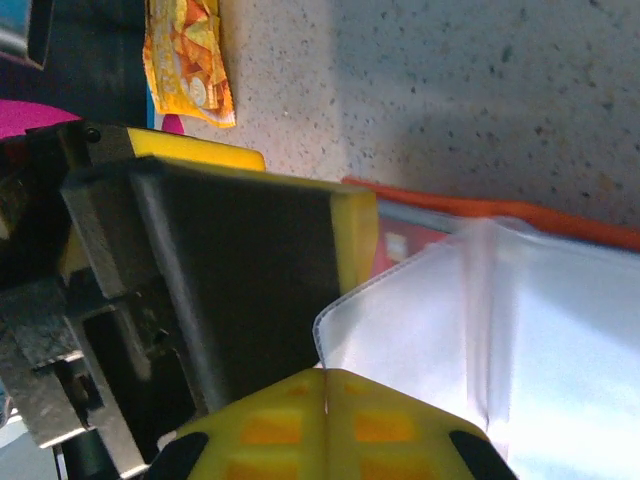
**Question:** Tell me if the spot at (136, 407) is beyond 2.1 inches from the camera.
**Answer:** yes

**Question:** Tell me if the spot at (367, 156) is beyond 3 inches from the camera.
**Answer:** yes

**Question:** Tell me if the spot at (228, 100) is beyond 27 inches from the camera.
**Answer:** no

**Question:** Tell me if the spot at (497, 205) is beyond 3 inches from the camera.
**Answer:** yes

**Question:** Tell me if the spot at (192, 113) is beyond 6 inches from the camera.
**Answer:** yes

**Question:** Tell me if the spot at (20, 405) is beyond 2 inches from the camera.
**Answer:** yes

